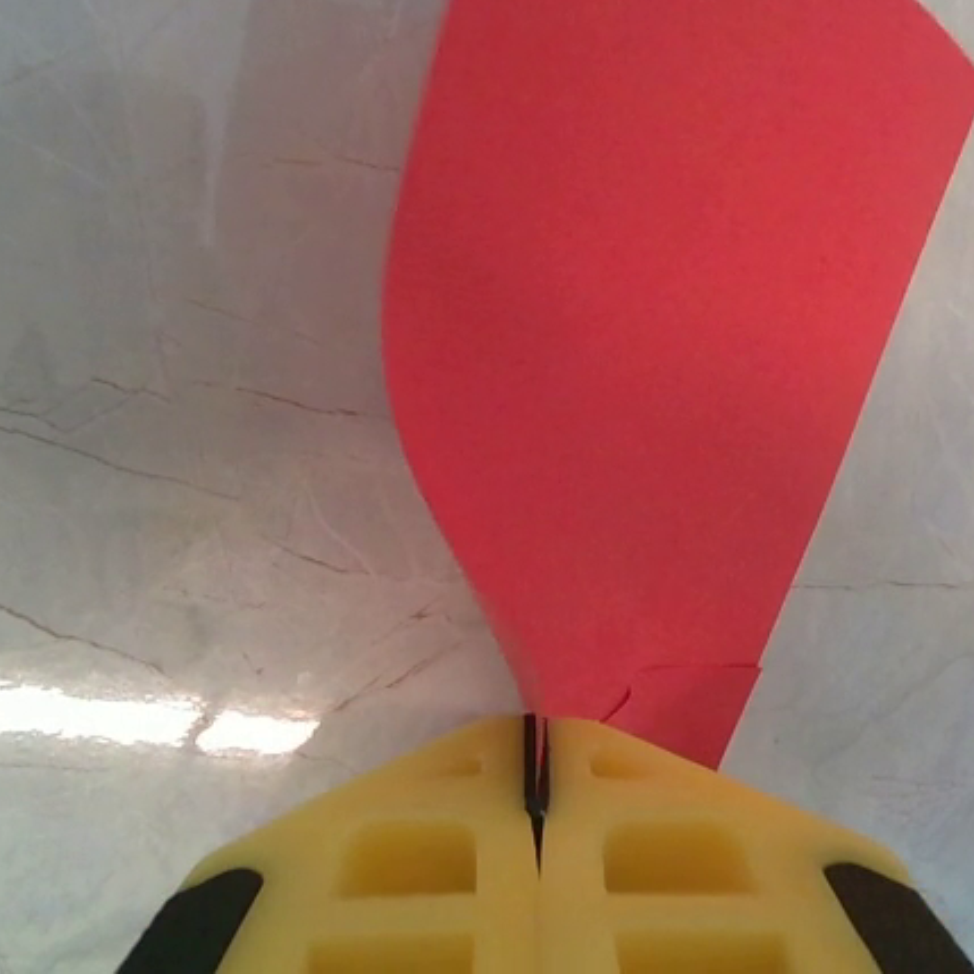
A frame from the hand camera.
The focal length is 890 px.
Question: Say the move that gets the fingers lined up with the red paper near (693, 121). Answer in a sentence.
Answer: The gripper is lined up with the red paper near (693, 121) once it moves 2.5cm to the right and 5.5cm up.

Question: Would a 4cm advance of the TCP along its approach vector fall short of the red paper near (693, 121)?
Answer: yes

